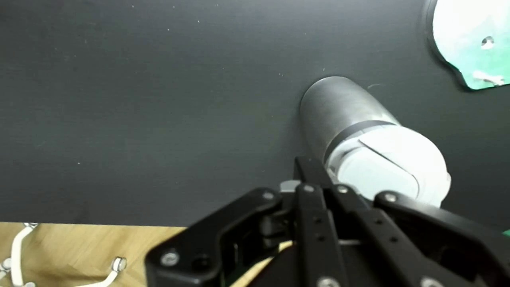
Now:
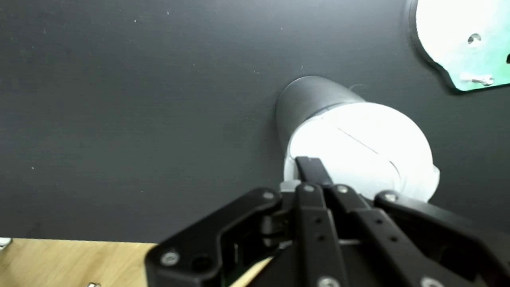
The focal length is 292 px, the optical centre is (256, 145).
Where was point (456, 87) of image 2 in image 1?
[468, 85]
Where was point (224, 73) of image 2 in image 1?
[251, 75]
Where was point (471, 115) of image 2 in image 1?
[481, 110]
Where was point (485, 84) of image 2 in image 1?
[496, 84]
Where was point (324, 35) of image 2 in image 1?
[344, 39]
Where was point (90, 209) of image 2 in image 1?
[131, 198]
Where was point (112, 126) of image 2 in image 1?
[149, 125]
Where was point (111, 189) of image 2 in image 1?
[150, 180]
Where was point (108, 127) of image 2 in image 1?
[145, 126]
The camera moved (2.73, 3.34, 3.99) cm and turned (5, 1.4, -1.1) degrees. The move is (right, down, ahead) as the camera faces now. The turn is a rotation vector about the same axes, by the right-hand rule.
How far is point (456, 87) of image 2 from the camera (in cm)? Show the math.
Same point in image 1: (468, 85)
Lens distortion: small
Corrected for the turn = (468, 85) rotated by (-5, -1.4, 1.1) degrees = (455, 116)
Shift in y = 116 - 87 = 29 px
Pixels from centre = 116 - 145 = -29 px
Depth = (focal length * move down - pixels from centre * move ahead) / shift = (292 * 3.34 - (-29) * 3.99) / 29 = (975.28 - (-115.71)) / 29 = 1090.99 / 29 = 37.6 cm
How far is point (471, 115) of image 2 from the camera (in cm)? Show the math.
Same point in image 1: (481, 110)
Lens distortion: small
Corrected for the turn = (481, 110) rotated by (-5, -1.4, 1.1) degrees = (469, 140)
Shift in y = 140 - 115 = 25 px
Pixels from centre = 140 - 145 = -5 px
Depth = (focal length * move down - pixels from centre * move ahead) / shift = (292 * 3.34 - (-5) * 3.99) / 25 = (975.28 - (-19.95)) / 25 = 995.23 / 25 = 39.8 cm
